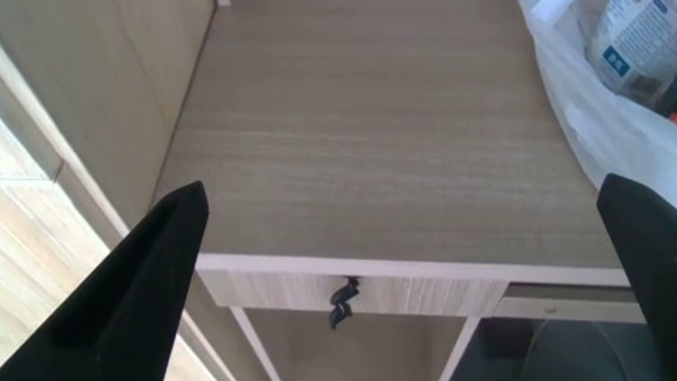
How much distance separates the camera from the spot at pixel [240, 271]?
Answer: approximately 40.8 centimeters
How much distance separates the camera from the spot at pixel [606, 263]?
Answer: approximately 38.6 centimeters
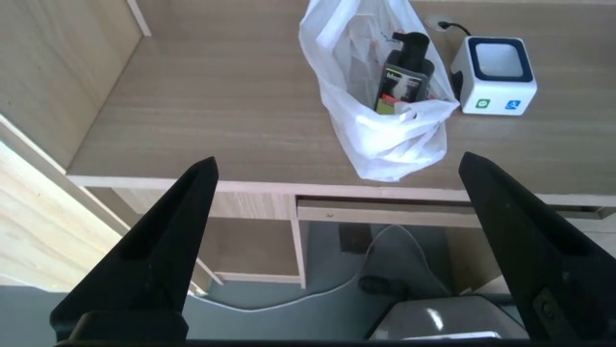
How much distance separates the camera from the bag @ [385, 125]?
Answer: approximately 34.5 centimeters
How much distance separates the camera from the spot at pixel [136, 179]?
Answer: approximately 42.3 centimeters
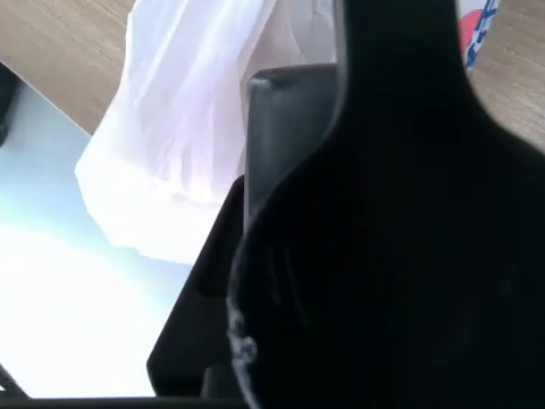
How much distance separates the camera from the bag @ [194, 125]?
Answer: approximately 23.7 centimeters
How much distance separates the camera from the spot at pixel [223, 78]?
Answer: approximately 24.8 centimeters
